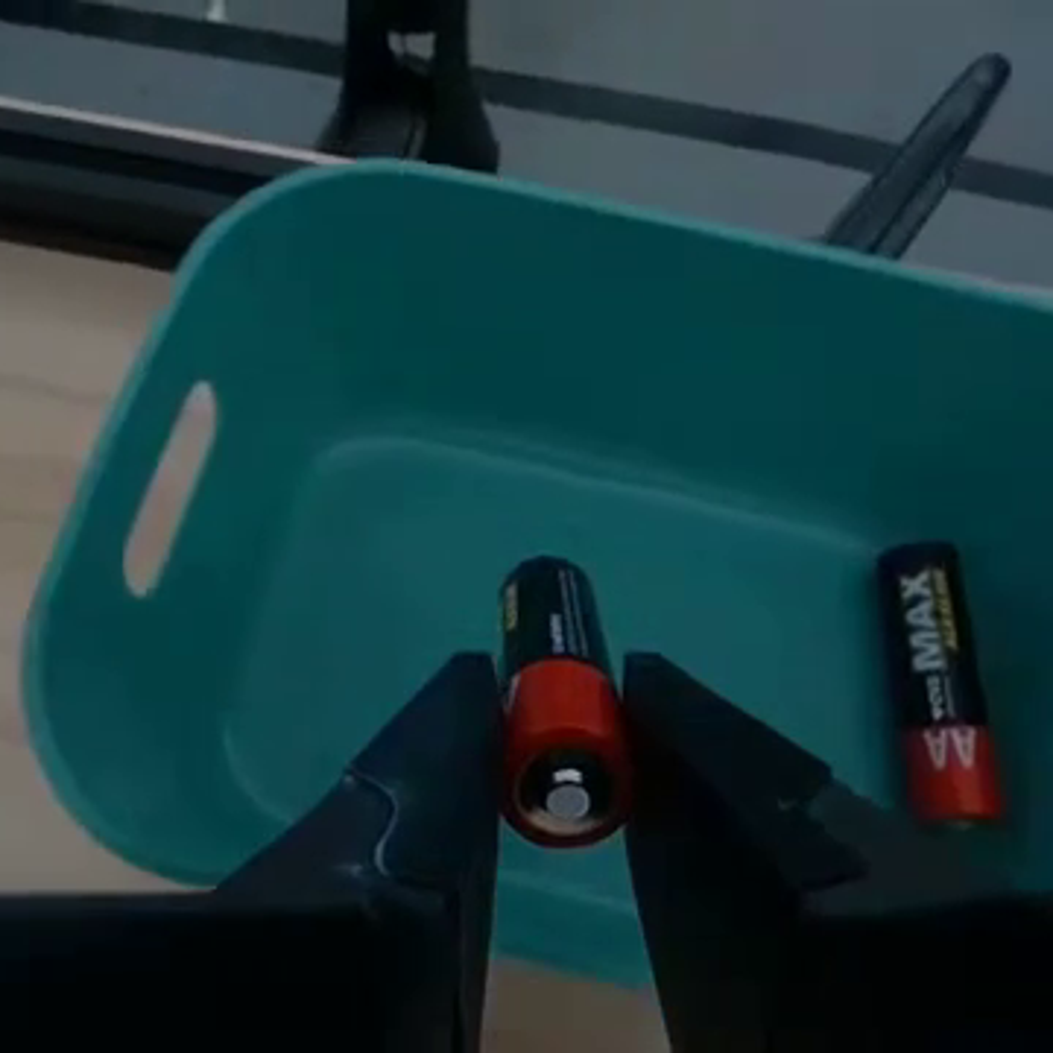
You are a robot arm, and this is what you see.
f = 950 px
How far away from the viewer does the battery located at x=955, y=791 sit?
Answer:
155 mm.
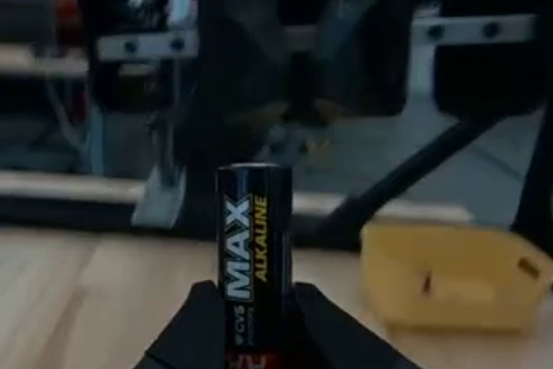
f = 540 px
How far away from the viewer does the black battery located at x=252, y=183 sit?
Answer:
99 mm.
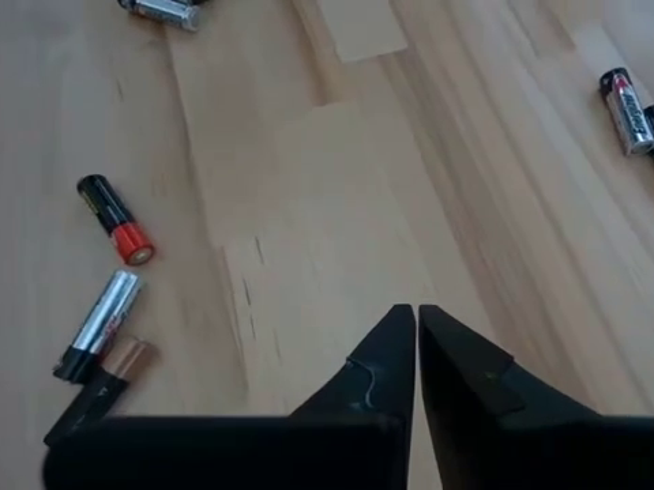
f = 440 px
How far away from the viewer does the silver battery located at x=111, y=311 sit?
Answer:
188 mm.
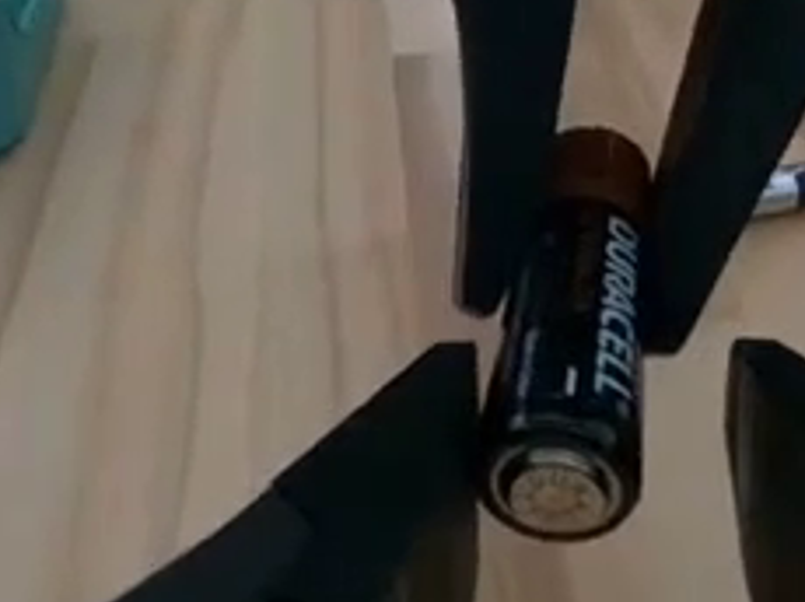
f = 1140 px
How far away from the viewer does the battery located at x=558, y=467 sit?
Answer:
91 mm.
